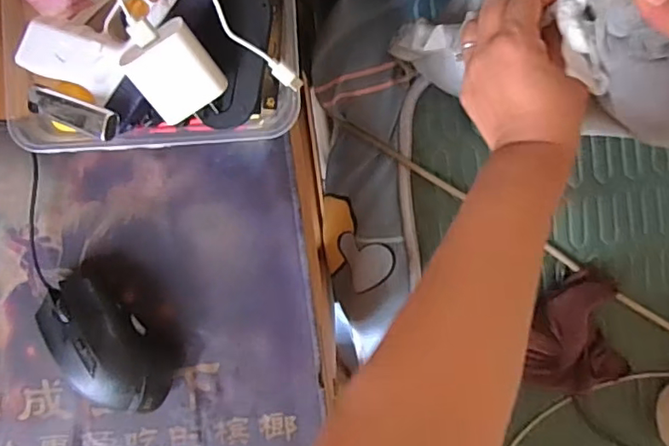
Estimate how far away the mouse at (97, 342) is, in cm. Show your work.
Endpoints: (47, 291), (161, 406)
Real size ~ 12.2 cm
Size in pixels = sqrt((161 - 47)**2 + (406 - 291)**2) = 162 px
Focal length ~ 550 px
Distance = focal length * real size / size in pixels = 550 * 12.2 / 162 = 41.4 cm
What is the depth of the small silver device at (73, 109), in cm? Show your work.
Endpoints: (28, 100), (117, 130)
Real size ~ 6.6 cm
Size in pixels = sqrt((117 - 28)**2 + (130 - 100)**2) = 94 px
Distance = focal length * real size / size in pixels = 550 * 6.6 / 94 = 38.6 cm
